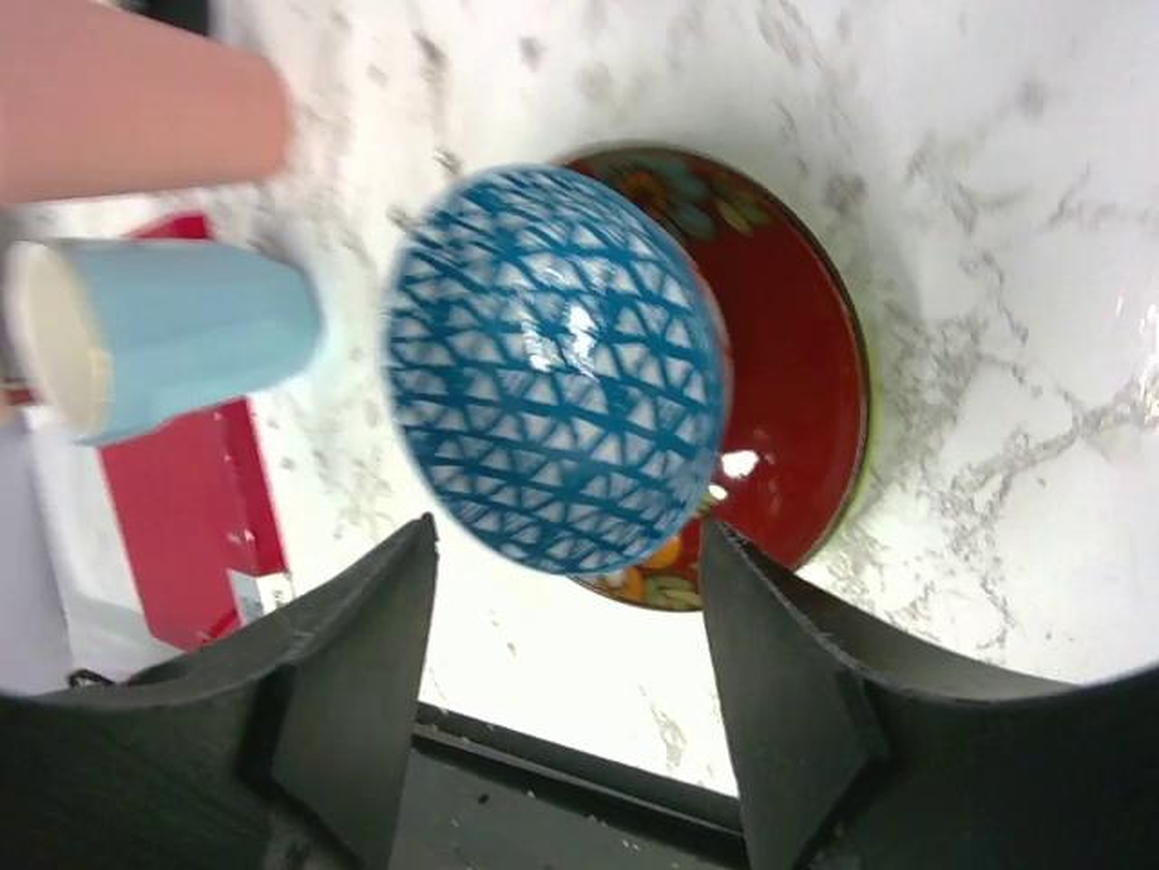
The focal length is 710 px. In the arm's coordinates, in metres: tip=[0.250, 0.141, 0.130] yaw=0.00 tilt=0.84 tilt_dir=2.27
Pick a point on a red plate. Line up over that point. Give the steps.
Red plate: pixel (783, 488)
Where the gripper would land: (661, 484)
Error right in the picture ≈ 0.012 m
Error up in the picture ≈ -0.014 m
Picture right, in the arm's axes = (cos(yaw), sin(yaw)) = (cos(0.00), sin(0.00)) = (1.000, 0.000)
Picture up, in the arm's axes = (-sin(yaw), cos(yaw)) = (0.000, 1.000)
Move = error right × picture right + error up × picture up = 0.012 × (1.000, 0.000) + (-0.014) × (0.000, 1.000) = (0.012, -0.014) m
New position = tip + move = (0.250, 0.141) + (0.012, -0.014) = (0.262, 0.127) m
Distance to move = √(0.012² + (-0.014)²) = 0.018 m
Already lined up (within 0.02 m)? 0.018 < 0.02, so yes
